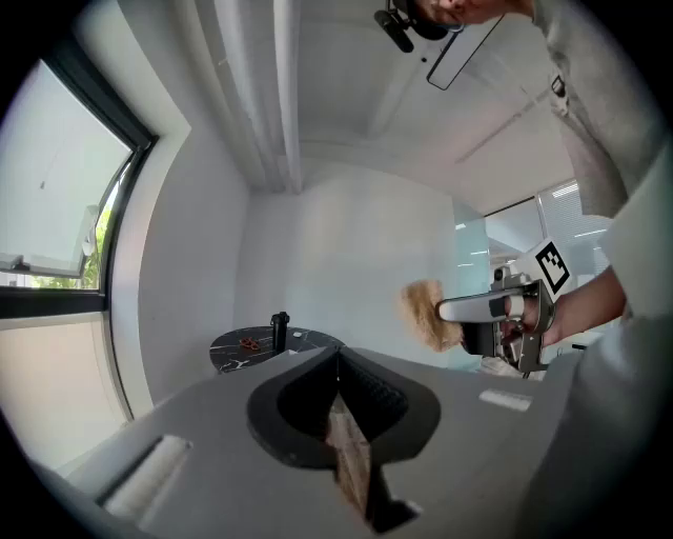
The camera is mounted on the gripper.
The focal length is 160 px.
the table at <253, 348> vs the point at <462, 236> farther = The point at <462, 236>.
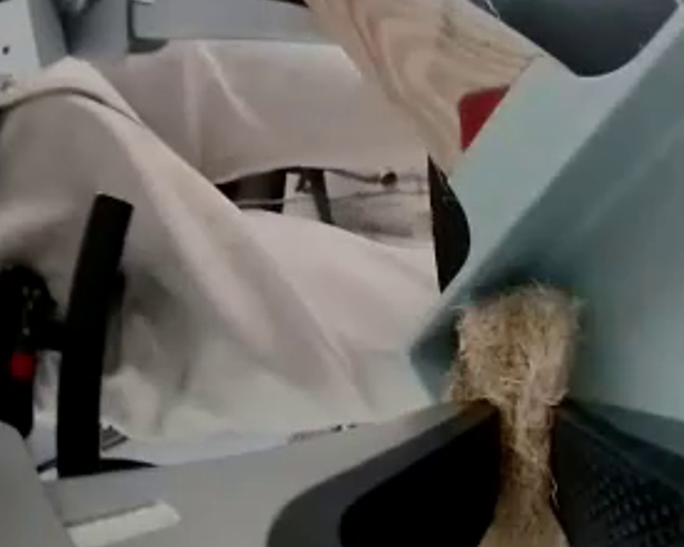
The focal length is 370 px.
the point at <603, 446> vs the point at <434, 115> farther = The point at <434, 115>.
